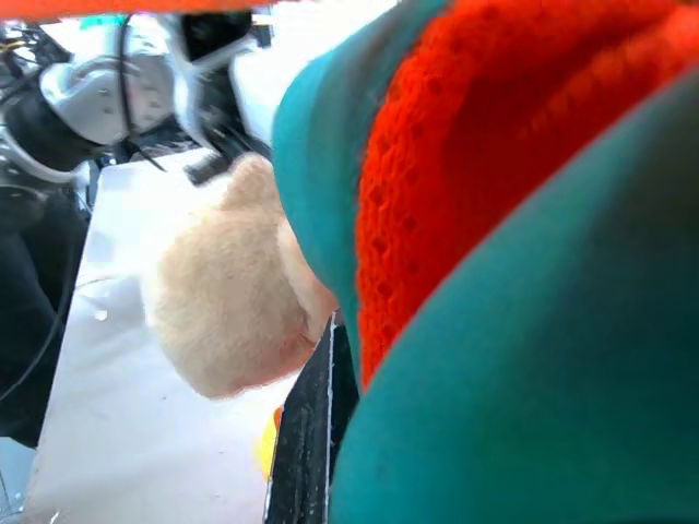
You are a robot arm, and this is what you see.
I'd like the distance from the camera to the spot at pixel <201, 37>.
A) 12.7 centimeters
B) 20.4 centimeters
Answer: B
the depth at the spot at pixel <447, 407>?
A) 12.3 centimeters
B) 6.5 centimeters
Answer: B
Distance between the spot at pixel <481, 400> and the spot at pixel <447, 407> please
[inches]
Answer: 0.2 inches
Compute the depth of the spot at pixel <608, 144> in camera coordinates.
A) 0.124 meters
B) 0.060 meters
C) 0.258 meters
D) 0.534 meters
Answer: B
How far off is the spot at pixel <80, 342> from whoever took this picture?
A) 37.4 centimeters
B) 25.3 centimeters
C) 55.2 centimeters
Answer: A
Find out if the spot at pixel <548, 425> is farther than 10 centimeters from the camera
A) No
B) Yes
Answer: A
